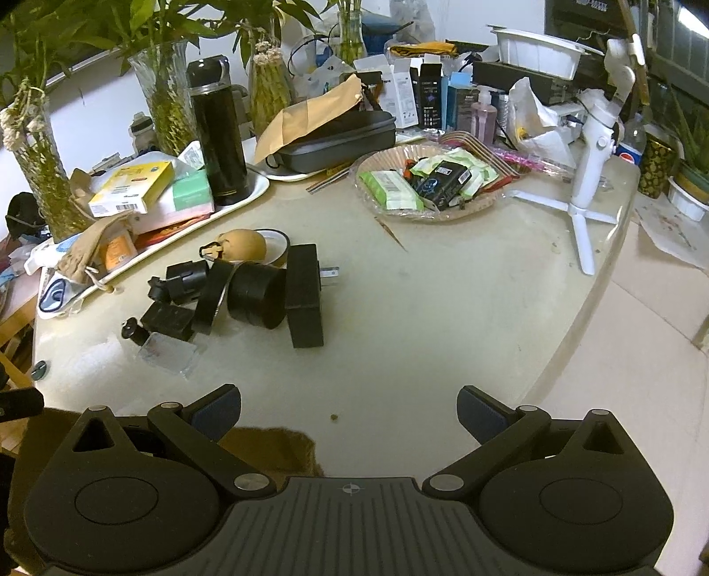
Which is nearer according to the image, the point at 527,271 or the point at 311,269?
the point at 311,269

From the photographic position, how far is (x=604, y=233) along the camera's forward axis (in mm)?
400

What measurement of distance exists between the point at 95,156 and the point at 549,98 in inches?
49.62

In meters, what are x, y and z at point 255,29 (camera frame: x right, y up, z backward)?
(-0.156, 0.457, -0.386)

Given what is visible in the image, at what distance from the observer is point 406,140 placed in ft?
2.01

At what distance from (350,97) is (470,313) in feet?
1.15

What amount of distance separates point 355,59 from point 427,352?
727 mm

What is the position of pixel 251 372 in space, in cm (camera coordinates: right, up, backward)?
(-8.8, -5.7, -28.3)

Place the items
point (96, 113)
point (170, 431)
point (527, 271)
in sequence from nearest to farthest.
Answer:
1. point (170, 431)
2. point (527, 271)
3. point (96, 113)

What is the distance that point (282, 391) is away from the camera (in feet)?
0.88

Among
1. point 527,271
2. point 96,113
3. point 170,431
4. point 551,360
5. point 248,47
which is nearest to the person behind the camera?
point 170,431

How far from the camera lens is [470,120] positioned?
579mm

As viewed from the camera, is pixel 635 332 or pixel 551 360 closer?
pixel 551 360

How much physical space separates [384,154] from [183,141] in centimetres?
36.1

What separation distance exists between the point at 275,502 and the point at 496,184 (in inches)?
19.39

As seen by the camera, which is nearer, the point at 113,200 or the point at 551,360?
the point at 551,360

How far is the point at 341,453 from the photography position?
0.23m

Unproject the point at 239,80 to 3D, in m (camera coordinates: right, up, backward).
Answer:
(-0.356, 0.735, -0.846)

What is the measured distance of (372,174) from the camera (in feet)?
1.49

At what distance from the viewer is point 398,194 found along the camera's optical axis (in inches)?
16.32

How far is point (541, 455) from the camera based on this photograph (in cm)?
7.5

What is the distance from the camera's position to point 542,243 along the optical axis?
385 millimetres

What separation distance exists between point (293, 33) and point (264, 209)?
3.067ft
